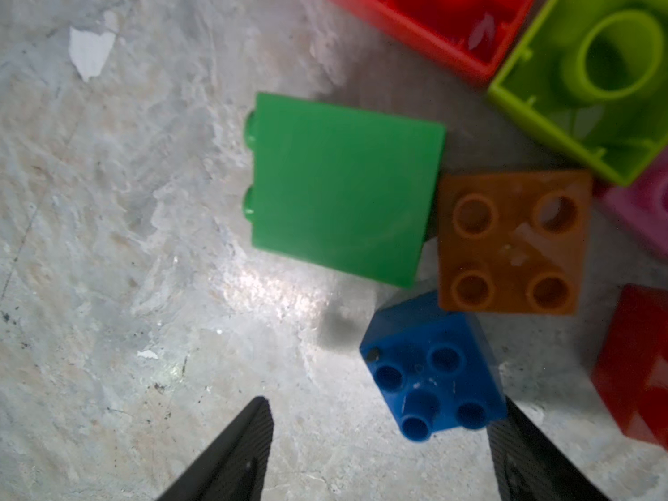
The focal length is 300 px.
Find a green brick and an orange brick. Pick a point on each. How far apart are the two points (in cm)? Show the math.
Green brick: at (336, 204), depth ≈ 6.4 cm
Orange brick: at (512, 219), depth ≈ 6.6 cm
Offset in the image plane ≈ 3.8 cm
Depth offset = 6.6 − 6.4 = 0.2 cm
Straight-line distance = √(offset in the image plane² + depth offset²) = √(3.8² + 0.2²) = 3.8 cm
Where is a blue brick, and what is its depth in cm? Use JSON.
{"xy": [426, 352], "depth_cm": 8.0}
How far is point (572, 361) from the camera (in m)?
0.095
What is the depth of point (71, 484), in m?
0.174
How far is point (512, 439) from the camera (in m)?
0.081
